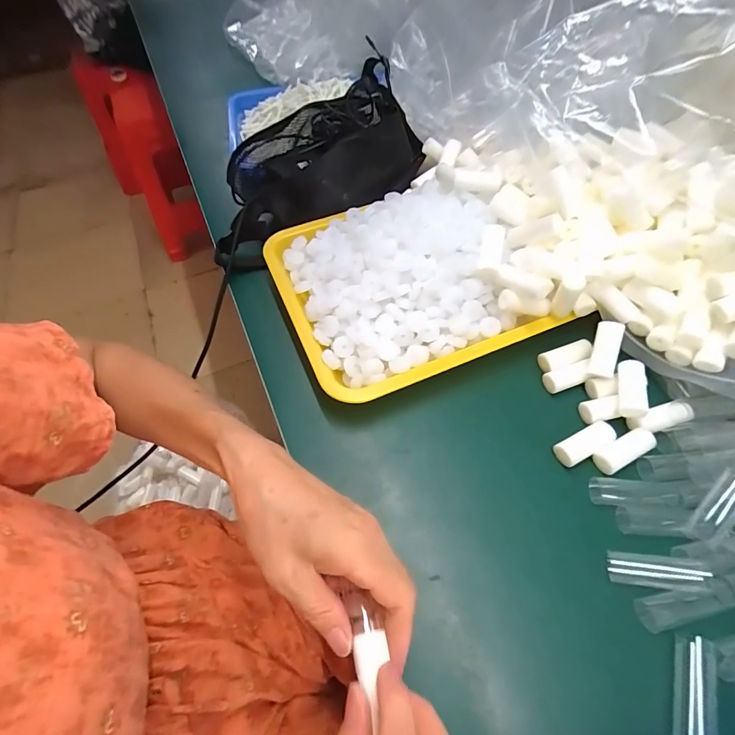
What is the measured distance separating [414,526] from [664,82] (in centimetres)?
53.4

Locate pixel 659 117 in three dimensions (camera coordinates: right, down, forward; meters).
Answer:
(0.340, -0.292, 0.463)

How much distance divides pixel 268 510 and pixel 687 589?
292mm

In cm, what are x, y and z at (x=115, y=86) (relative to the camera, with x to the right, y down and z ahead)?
(-92.1, -102.5, 143.6)

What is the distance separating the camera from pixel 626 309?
0.376 metres

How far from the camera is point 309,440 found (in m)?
0.371

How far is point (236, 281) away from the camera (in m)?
0.491

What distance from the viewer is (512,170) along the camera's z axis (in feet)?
1.387

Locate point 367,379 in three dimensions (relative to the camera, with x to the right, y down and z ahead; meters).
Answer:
(-0.001, 0.011, 0.375)

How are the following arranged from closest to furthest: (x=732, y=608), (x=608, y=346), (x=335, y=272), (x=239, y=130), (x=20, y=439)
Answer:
(x=20, y=439)
(x=732, y=608)
(x=608, y=346)
(x=335, y=272)
(x=239, y=130)

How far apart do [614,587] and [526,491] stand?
0.084 meters

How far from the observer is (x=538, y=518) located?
0.324 meters

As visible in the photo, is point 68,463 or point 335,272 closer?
point 68,463

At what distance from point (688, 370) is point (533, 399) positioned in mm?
131

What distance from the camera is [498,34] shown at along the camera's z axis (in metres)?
0.622

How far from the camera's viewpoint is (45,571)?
0.224 meters

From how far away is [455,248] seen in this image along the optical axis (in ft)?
1.342

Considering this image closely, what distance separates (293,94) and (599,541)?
74.5cm

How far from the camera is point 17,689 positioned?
0.188m

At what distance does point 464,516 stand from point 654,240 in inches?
12.35

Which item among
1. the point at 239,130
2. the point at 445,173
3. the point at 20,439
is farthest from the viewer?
the point at 239,130

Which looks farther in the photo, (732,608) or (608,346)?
(608,346)

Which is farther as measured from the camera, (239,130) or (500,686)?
(239,130)
